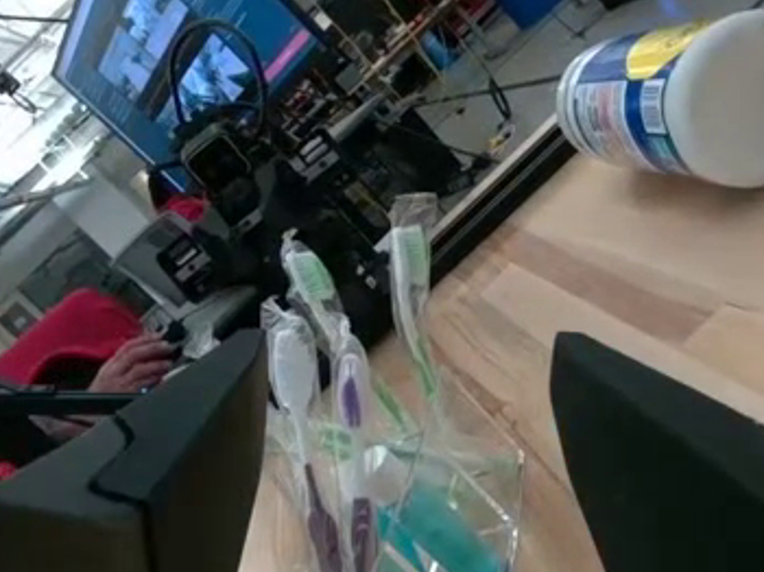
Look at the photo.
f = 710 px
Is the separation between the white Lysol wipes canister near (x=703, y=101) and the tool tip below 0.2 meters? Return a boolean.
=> False
